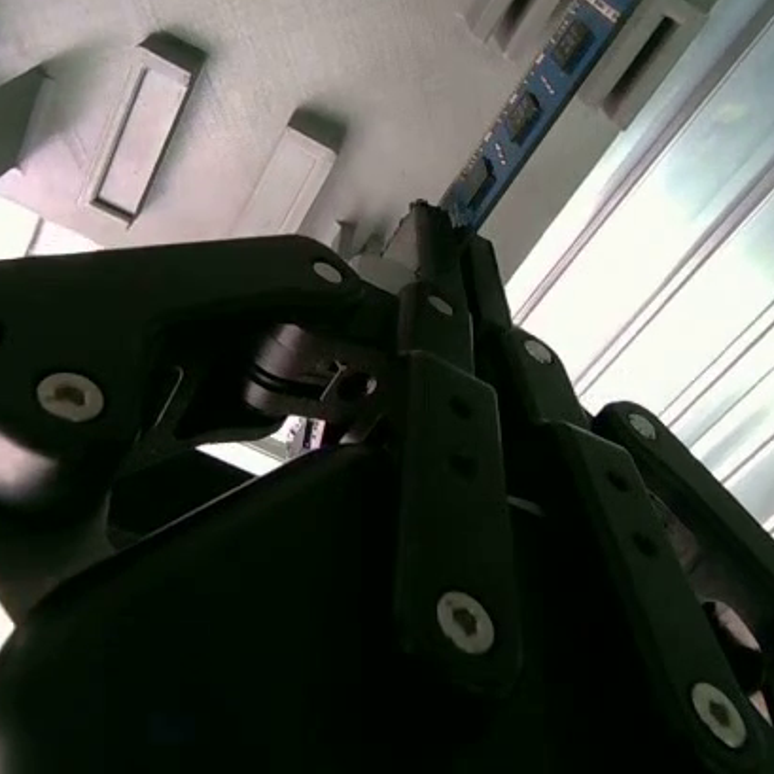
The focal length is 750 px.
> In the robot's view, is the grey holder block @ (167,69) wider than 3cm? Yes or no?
No.
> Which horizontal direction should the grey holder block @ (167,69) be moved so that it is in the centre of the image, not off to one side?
right
